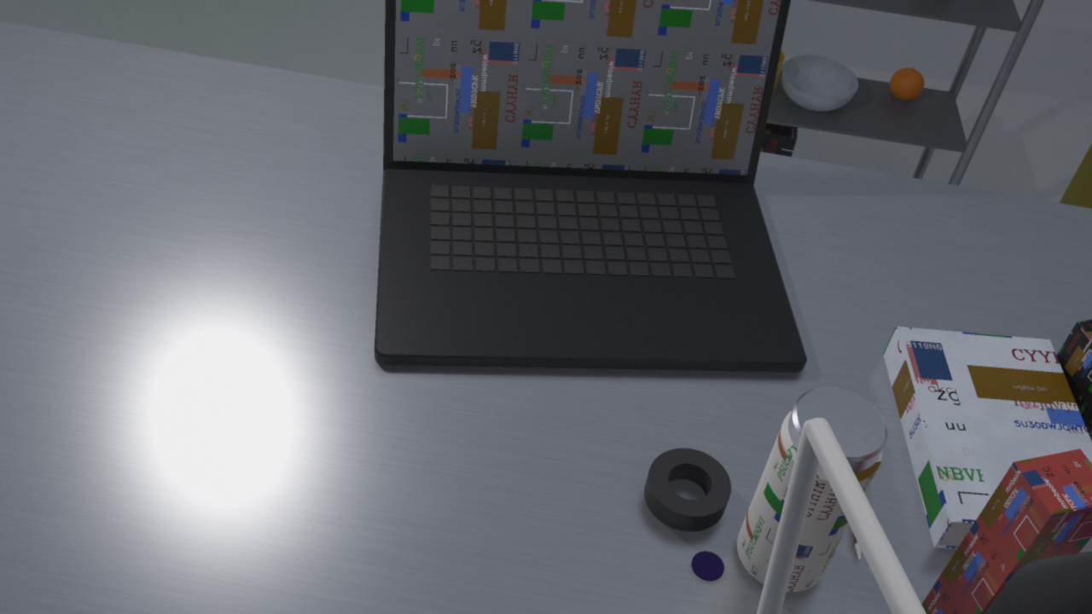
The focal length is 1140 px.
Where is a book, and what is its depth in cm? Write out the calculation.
Location: (977, 417)
Endpoints: (907, 443), (1073, 399)
Size in pixels = sqrt((1073 - 907)**2 + (443 - 399)**2) = 172 px
Actual size ~ 14.2 cm
Depth = focal length * actual size / size in pixels = 1140 * 14.2 / 172 = 94.1 cm
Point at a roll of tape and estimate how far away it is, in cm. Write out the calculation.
Location: (680, 506)
Endpoints: (648, 476), (727, 503)
Size in pixels = sqrt((727 - 648)**2 + (503 - 476)**2) = 83 px
Actual size ~ 5.9 cm
Depth = focal length * actual size / size in pixels = 1140 * 5.9 / 83 = 81.0 cm
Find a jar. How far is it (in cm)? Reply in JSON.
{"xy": [824, 508], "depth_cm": 71.3}
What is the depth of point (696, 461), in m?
0.836
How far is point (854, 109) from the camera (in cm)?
221.2
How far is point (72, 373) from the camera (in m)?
0.857
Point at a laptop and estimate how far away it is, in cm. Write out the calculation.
Location: (580, 186)
Endpoints: (382, 186), (753, 186)
Size in pixels = 753 - 382 = 371 px
Actual size ~ 34.9 cm
Depth = focal length * actual size / size in pixels = 1140 * 34.9 / 371 = 107.2 cm
